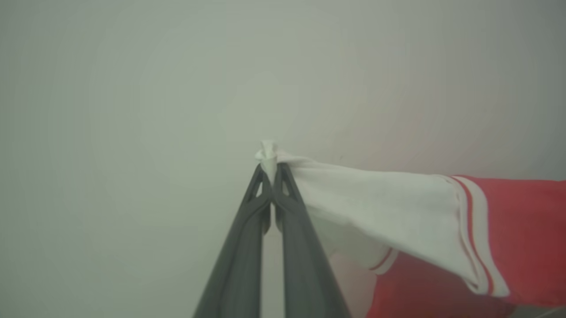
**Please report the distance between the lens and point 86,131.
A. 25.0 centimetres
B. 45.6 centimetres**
A

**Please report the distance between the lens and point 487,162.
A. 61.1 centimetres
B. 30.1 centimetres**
B

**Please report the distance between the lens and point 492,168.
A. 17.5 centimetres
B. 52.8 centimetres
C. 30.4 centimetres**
C

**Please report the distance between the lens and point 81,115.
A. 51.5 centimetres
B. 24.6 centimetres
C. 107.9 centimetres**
B

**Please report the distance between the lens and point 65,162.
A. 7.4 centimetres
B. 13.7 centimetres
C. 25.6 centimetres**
C

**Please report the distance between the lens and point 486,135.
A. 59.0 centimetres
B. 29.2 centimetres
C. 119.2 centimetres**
B

